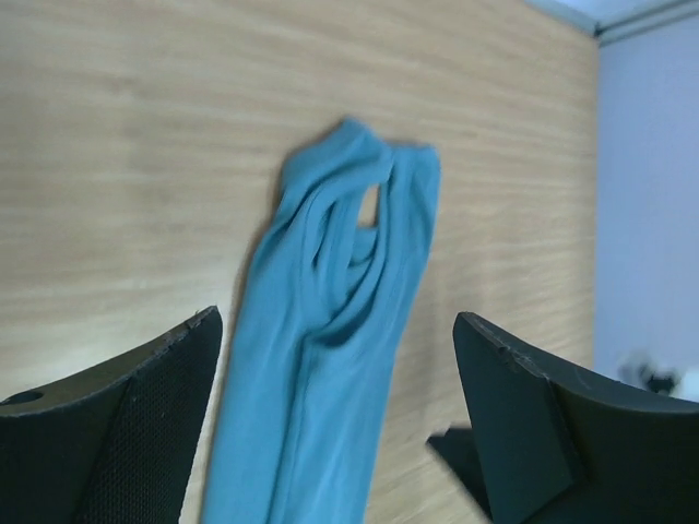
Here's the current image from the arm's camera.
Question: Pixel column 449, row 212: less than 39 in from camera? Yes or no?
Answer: yes

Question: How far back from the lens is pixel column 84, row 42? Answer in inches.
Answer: about 9.1 in

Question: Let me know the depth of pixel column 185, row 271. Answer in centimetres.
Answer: about 27.2 cm

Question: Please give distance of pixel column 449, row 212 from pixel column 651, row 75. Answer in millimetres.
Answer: about 408 mm

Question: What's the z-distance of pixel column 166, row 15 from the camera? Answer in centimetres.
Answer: about 25.4 cm

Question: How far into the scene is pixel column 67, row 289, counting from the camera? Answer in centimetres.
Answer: about 23.4 cm

